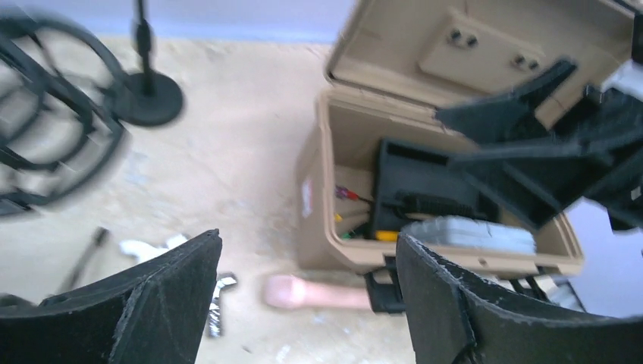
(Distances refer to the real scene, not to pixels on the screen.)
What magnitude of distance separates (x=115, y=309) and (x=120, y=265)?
419 millimetres

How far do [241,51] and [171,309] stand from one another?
26.09 inches

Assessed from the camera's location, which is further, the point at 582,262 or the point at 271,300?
the point at 582,262

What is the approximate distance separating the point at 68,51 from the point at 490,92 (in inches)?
27.12

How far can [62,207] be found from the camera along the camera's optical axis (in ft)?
1.384

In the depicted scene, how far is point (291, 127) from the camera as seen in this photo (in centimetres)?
62.9

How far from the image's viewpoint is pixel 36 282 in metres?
0.378

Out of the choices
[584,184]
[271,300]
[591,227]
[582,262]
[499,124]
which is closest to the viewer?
[584,184]

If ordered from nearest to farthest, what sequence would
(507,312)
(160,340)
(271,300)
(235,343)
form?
(507,312), (160,340), (235,343), (271,300)

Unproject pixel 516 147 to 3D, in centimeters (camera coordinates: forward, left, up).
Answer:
(22.3, -13.1, 2.6)

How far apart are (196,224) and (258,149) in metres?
0.172

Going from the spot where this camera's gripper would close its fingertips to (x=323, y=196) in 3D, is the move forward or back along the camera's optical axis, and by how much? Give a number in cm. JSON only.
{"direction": "forward", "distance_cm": 23.2}

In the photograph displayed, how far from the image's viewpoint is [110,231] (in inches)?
16.95

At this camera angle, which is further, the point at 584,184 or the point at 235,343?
the point at 235,343

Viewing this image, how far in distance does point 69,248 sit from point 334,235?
337mm

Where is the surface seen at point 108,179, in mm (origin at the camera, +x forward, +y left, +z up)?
(458, 310, 8)

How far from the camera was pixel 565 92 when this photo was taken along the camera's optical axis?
0.543 meters

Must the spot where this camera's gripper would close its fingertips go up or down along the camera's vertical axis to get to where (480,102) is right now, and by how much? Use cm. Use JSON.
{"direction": "up", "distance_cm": 9.9}

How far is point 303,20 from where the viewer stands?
2.358 ft

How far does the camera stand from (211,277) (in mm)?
131

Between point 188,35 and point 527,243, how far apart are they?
2.352ft

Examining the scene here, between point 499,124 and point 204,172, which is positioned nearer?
point 499,124

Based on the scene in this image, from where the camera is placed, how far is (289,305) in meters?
0.458

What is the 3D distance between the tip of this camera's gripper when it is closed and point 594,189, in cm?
19.8

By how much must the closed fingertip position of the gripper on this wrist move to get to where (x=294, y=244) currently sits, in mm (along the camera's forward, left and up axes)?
(376, 43, -71)

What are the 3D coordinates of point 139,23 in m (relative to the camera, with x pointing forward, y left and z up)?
(0.408, 0.236, 0.205)

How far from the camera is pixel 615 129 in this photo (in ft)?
0.692
